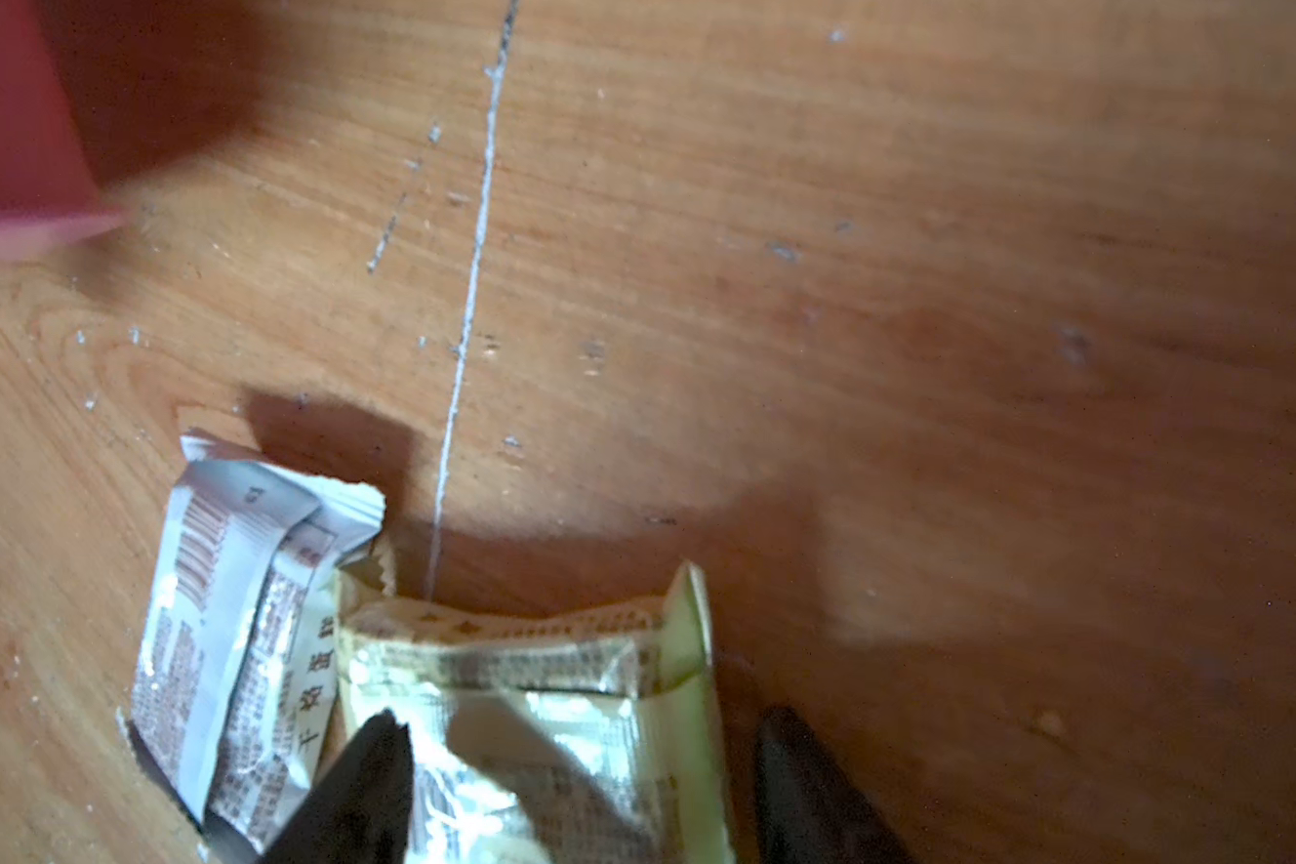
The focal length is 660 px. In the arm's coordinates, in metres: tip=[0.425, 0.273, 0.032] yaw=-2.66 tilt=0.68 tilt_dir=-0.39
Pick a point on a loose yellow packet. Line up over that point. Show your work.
Loose yellow packet: pixel (543, 775)
Where the gripper would land: (584, 749)
Gap right in the picture ≈ -0.004 m
Gap up in the picture ≈ -0.003 m
Picture right, in the arm's axes = (cos(yaw), sin(yaw)) = (cos(-2.66), sin(-2.66)) = (-0.886, -0.463)
Picture up, in the arm's axes = (-sin(yaw), cos(yaw)) = (0.463, -0.886)
Move = gap right * picture right + gap up * picture up = -0.004 * (-0.886, -0.463) + (-0.003) * (0.463, -0.886) = (0.002, 0.005) m
New position = tip + move = (0.425, 0.273) + (0.002, 0.005) = (0.427, 0.278) m
Distance to move = sqrt(0.002^2 + 0.005^2) = 0.005 m
Lined up already (within 0.02 m)? 0.005 < 0.02, so yes
